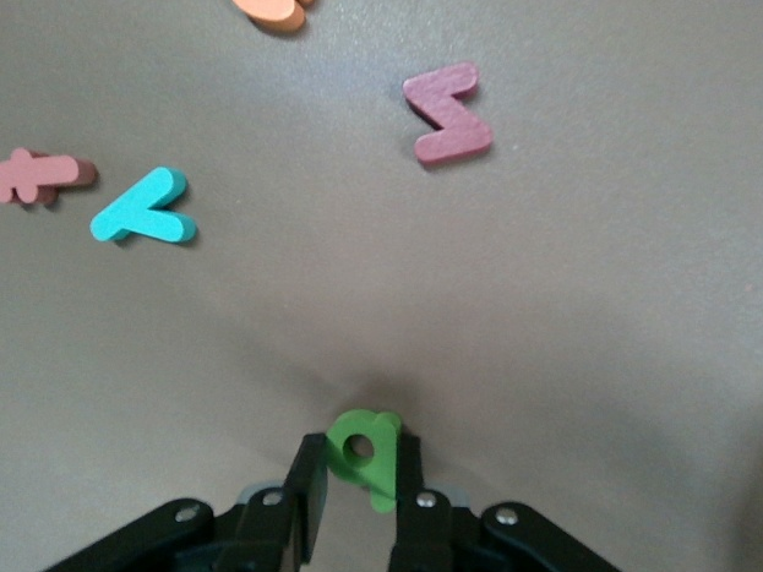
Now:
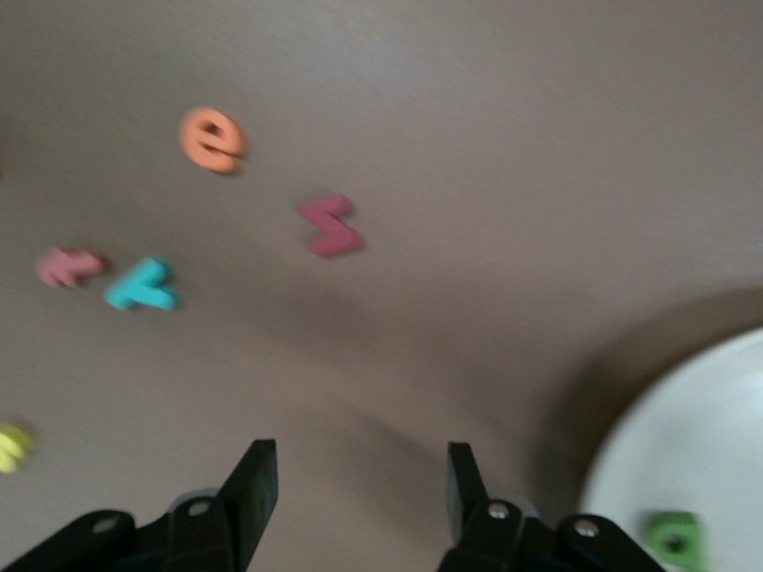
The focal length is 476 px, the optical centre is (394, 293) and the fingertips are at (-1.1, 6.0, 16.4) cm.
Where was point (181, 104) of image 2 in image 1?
out of view
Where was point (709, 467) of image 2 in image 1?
out of view
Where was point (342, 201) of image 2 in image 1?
[470, 73]
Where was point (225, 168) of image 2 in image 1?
[290, 20]
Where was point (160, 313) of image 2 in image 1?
[164, 250]
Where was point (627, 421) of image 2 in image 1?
out of view
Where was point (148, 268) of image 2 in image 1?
[155, 183]
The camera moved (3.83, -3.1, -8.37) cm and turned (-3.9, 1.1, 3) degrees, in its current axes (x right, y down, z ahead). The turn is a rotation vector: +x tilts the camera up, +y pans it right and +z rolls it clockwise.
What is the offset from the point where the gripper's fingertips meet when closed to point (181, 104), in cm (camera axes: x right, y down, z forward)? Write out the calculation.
Same point in image 1: out of view, so can't triangulate
Depth ~ 21.8 cm
Right of the camera ~ -9.9 cm
Down from the camera ~ -8.7 cm
Offset = (right, down, depth) - fingertips = (-9.9, -8.7, 21.8) - (-1.1, 6.0, 16.4) = (-8.8, -14.7, 5.4) cm
Between the fingers? no
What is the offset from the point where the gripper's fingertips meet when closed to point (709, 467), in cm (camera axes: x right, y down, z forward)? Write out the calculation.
Same point in image 1: out of view, so can't triangulate
Depth ~ 21.7 cm
Right of the camera ~ 14.6 cm
Down from the camera ~ 8.0 cm
Offset = (right, down, depth) - fingertips = (14.6, 8.0, 21.7) - (-1.1, 6.0, 16.4) = (15.7, 2.0, 5.3) cm
Between the fingers? no
